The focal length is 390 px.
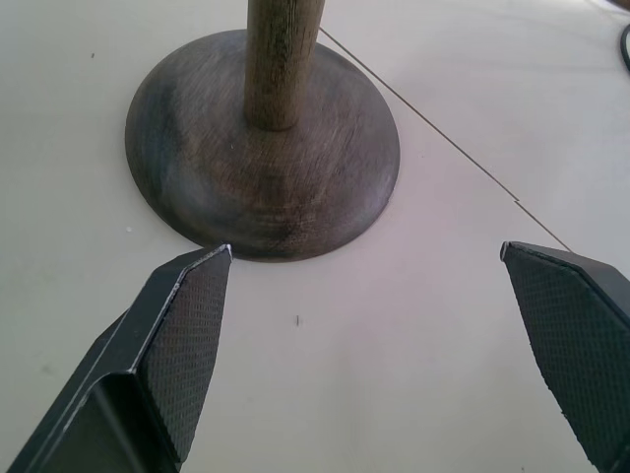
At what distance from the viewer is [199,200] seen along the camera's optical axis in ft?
0.550

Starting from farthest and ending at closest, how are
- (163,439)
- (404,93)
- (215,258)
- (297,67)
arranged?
(404,93) → (297,67) → (215,258) → (163,439)

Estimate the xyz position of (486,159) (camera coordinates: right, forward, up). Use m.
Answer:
(0.105, 0.229, 0.046)

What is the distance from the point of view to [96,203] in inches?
6.53

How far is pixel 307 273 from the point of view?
173mm

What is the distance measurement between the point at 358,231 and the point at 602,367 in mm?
124

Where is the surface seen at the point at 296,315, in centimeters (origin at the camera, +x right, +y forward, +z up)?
(-0.6, 16.5, -3.4)

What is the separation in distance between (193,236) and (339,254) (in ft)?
0.214

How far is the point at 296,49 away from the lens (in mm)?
144

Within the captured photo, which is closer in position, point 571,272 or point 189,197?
point 571,272

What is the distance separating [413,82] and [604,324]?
20.6 centimetres

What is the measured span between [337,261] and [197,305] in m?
0.106

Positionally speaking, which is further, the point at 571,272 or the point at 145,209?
the point at 145,209

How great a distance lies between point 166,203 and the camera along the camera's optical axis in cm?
16.8

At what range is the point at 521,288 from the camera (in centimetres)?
9.3

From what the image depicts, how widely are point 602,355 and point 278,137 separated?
0.151m

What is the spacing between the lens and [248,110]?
179 mm

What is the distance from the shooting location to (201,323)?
0.079 meters

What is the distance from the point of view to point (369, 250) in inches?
7.22

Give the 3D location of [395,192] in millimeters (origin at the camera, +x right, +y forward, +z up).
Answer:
(44, 202, 23)

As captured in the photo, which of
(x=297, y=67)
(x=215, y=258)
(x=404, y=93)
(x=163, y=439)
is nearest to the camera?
(x=163, y=439)

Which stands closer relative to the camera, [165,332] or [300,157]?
[165,332]

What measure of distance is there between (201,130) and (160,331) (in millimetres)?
134
